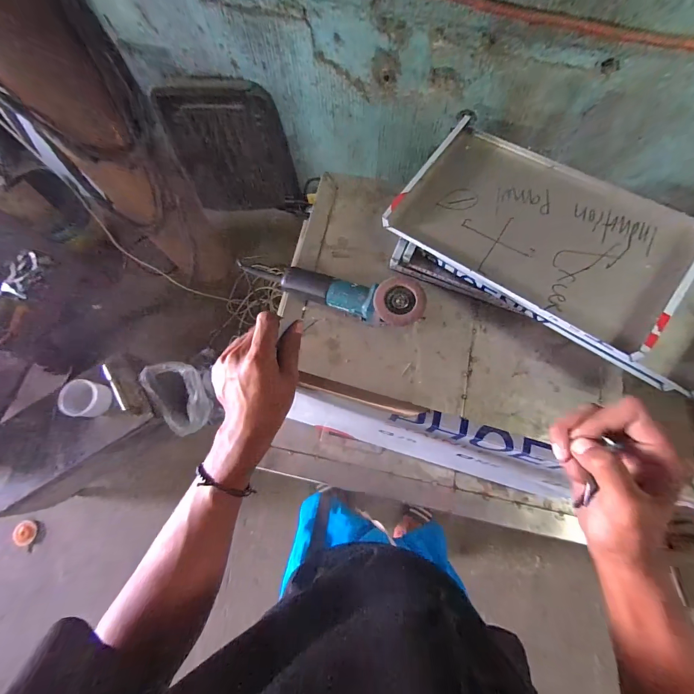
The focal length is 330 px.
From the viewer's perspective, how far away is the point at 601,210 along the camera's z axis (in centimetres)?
61.7

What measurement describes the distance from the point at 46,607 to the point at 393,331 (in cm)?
184.9

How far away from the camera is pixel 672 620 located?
240 millimetres

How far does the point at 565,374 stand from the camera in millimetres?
642

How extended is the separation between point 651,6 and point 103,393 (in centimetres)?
173.9

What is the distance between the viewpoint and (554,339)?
0.657 m

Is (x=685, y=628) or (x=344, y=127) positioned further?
(x=344, y=127)

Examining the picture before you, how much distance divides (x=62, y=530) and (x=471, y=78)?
2.195 meters

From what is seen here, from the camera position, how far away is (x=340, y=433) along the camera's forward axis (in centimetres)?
62.6

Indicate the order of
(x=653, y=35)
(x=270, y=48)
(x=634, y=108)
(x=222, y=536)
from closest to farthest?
(x=222, y=536)
(x=653, y=35)
(x=634, y=108)
(x=270, y=48)

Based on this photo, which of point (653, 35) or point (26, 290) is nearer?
point (653, 35)

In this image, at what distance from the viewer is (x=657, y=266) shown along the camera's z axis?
0.554 m

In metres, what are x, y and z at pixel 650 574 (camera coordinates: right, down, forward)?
(0.218, 0.163, 0.236)

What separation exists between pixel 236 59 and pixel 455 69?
72.1cm

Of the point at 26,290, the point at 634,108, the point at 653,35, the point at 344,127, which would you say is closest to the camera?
the point at 653,35

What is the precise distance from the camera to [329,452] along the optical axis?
61.5cm

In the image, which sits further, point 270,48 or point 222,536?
point 270,48

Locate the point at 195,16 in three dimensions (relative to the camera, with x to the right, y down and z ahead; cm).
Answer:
(-46.9, -102.2, 101.8)

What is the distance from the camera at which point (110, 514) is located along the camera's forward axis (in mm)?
1435

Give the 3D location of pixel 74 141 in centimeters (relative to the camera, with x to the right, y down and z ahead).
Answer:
(-66.5, -50.3, 80.3)

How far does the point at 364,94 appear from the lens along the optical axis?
1.101 meters

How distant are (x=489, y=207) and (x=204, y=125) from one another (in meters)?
1.276

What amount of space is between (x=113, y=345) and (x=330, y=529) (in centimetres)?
153.1
